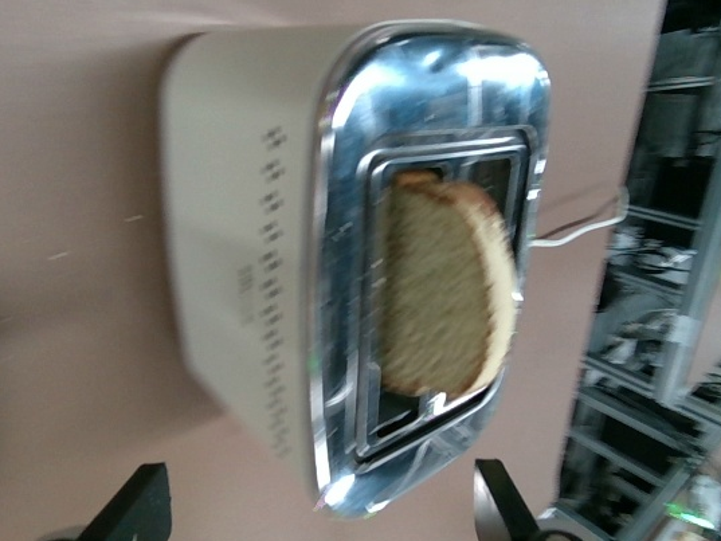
A string stretched from the bread at (450, 286) to the toaster at (355, 244) would measure 5 centimetres.
A string stretched from the surface at (104, 188) to the surface at (317, 278) would measure 18 centimetres.
A string stretched from the surface at (379, 540) to the surface at (398, 477) would measure 42 centimetres.
A string stretched from the surface at (86, 278) to the surface at (439, 132) would measure 23 centimetres.
Seen from the camera, the surface at (266, 392) lies at a depth of 26 centimetres.
The depth of the toaster at (355, 244) is 21 centimetres.
